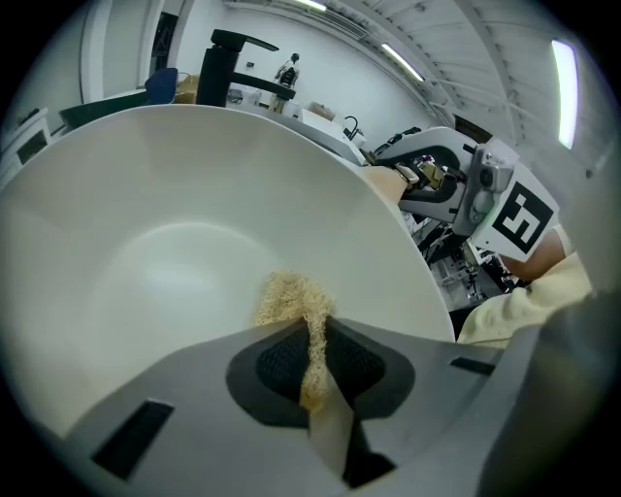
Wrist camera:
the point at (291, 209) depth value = 13.0 cm
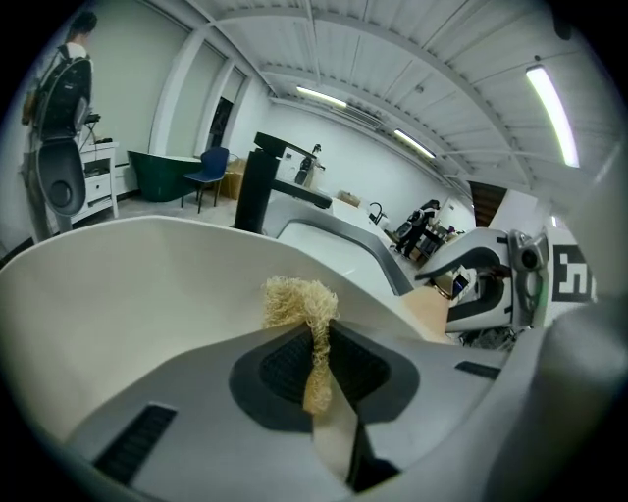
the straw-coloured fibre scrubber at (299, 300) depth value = 10.9 cm
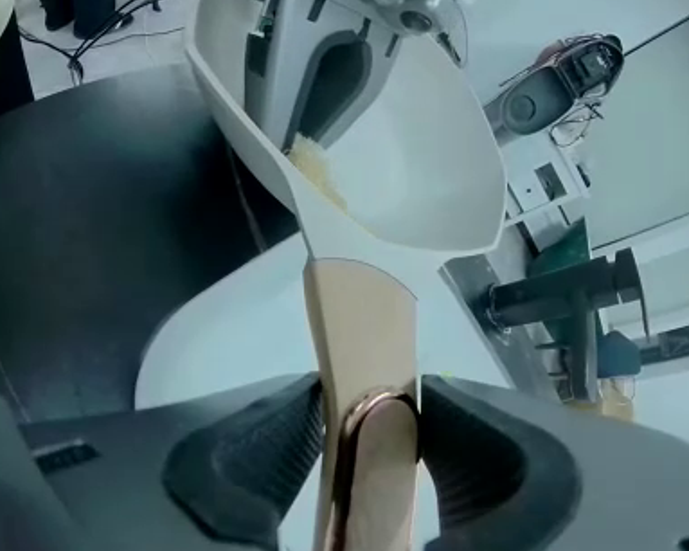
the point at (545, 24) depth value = 128.9 cm
